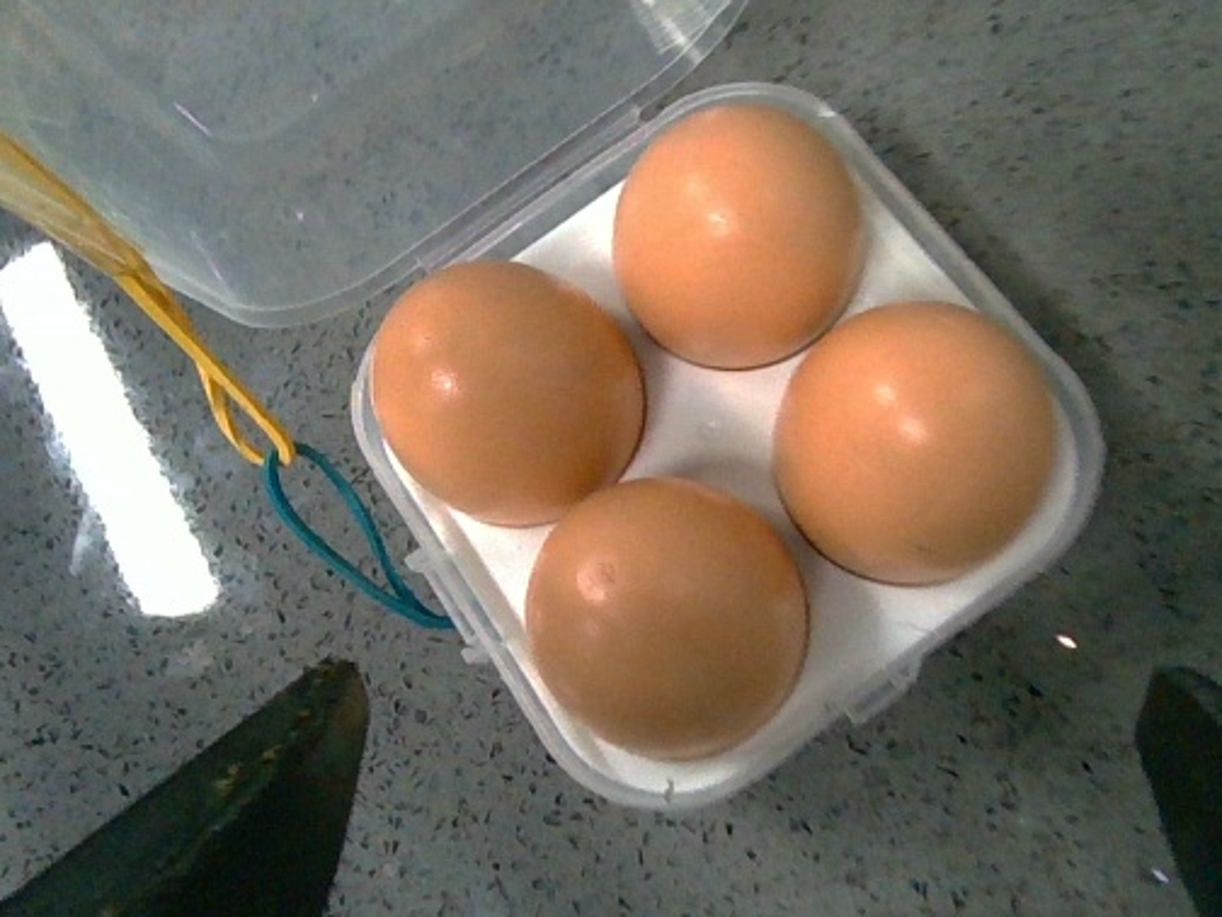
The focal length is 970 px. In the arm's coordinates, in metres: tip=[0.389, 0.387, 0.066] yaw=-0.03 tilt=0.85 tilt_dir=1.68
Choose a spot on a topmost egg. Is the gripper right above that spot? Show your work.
Topmost egg: at (738, 234)
Spot straight below the gripper: (750, 717)
Offset right in the image ≈ 0.000 m
Offset up in the image ≈ 0.069 m
Image right, in the arm's axes = (cos(yaw), sin(yaw)) = (cos(-0.03), sin(-0.03)) = (1.000, -0.030)
Image up, in the arm's axes = (-sin(yaw), cos(yaw)) = (0.030, 1.000)
Move = offset right * image right + offset up * image up = 0.000 * (1.000, -0.030) + 0.069 * (0.030, 1.000) = (0.002, 0.069) m
New position = tip + move = (0.389, 0.387) + (0.002, 0.069) = (0.391, 0.456) m
Length of the move = sqrt(0.002^2 + 0.069^2) = 0.069 m
Lined up (within 0.02 m)? 0.069 >= 0.02, so no
